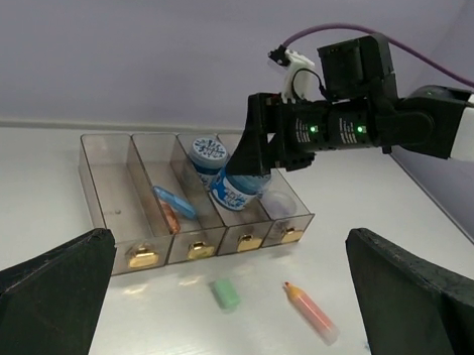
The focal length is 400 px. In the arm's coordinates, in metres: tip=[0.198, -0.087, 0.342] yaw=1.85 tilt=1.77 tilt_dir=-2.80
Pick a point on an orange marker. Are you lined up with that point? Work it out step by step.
Orange marker: at (321, 323)
Spot straight below the gripper: below the picture
Gap right in the picture: about 0.218 m
Gap up in the picture: about 0.203 m
Picture right, in the arm's axes = (cos(yaw), sin(yaw)) = (cos(1.85), sin(1.85)) = (-0.276, 0.961)
Picture up, in the arm's axes = (-sin(yaw), cos(yaw)) = (-0.961, -0.276)
Move = gap right * picture right + gap up * picture up = 0.218 * (-0.276, 0.961) + 0.203 * (-0.961, -0.276) = (-0.255, 0.153) m
Target = tip + move = (0.198, -0.087) + (-0.255, 0.153) = (-0.057, 0.066) m
Length of the move = sqrt((-0.255)^2 + 0.153^2) = 0.297 m
Lined up (within 0.02 m)? 0.297 >= 0.02, so no
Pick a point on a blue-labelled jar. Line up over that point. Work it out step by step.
Blue-labelled jar: at (234, 191)
Spot straight below the gripper: below the picture
Gap right in the picture: about 0.064 m
Gap up in the picture: about 0.333 m
Picture right, in the arm's axes = (cos(yaw), sin(yaw)) = (cos(1.85), sin(1.85)) = (-0.276, 0.961)
Picture up, in the arm's axes = (-sin(yaw), cos(yaw)) = (-0.961, -0.276)
Move = gap right * picture right + gap up * picture up = 0.064 * (-0.276, 0.961) + 0.333 * (-0.961, -0.276) = (-0.338, -0.030) m
Target = tip + move = (0.198, -0.087) + (-0.338, -0.030) = (-0.140, -0.117) m
Length of the move = sqrt((-0.338)^2 + (-0.030)^2) = 0.339 m
Lined up already (within 0.02 m)? 0.339 >= 0.02, so no
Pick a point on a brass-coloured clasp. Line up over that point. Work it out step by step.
Brass-coloured clasp: at (198, 251)
Spot straight below the gripper: below the picture
Gap right in the picture: about 0.033 m
Gap up in the picture: about 0.264 m
Picture right, in the arm's axes = (cos(yaw), sin(yaw)) = (cos(1.85), sin(1.85)) = (-0.276, 0.961)
Picture up, in the arm's axes = (-sin(yaw), cos(yaw)) = (-0.961, -0.276)
Move = gap right * picture right + gap up * picture up = 0.033 * (-0.276, 0.961) + 0.264 * (-0.961, -0.276) = (-0.263, -0.041) m
Target = tip + move = (0.198, -0.087) + (-0.263, -0.041) = (-0.065, -0.128) m
Length of the move = sqrt((-0.263)^2 + (-0.041)^2) = 0.266 m
Lined up already (within 0.02 m)? 0.266 >= 0.02, so no
